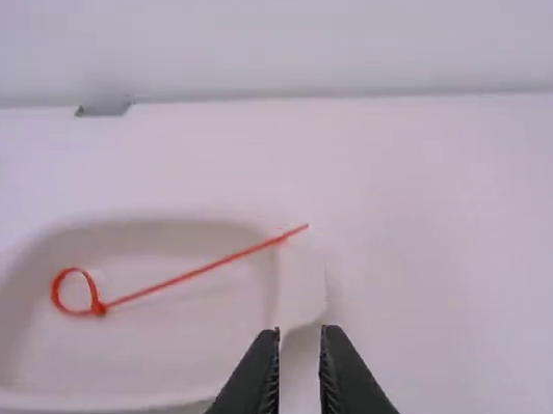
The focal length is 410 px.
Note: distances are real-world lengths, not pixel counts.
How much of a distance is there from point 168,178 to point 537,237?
343mm

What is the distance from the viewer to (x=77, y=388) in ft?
0.83

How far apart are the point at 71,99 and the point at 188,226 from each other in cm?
36.3

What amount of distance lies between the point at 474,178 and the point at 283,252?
230 mm

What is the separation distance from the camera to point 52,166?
44.4cm

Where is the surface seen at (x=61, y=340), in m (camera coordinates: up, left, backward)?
(-0.089, 0.142, -0.279)

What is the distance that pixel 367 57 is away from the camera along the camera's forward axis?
20.41 inches

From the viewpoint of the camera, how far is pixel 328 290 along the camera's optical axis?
29.7cm

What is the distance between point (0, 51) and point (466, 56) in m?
0.60

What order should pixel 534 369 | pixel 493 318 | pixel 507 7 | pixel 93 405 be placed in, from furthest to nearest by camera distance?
pixel 507 7, pixel 493 318, pixel 534 369, pixel 93 405

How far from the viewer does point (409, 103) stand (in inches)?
20.34

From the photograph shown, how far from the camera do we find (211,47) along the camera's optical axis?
51.6 centimetres

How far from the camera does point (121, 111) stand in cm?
53.5

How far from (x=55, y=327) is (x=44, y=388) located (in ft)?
0.15

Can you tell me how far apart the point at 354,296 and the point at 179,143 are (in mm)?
277

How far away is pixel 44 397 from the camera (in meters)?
0.21

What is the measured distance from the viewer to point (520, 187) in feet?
1.24

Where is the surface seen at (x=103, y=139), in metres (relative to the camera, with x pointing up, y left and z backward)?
(0.079, 0.201, -0.483)

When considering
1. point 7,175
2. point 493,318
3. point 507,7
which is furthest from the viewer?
point 507,7

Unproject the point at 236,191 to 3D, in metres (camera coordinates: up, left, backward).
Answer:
(0.015, 0.038, -0.394)

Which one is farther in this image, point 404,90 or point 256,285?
point 404,90

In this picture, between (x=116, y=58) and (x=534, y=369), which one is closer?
(x=534, y=369)
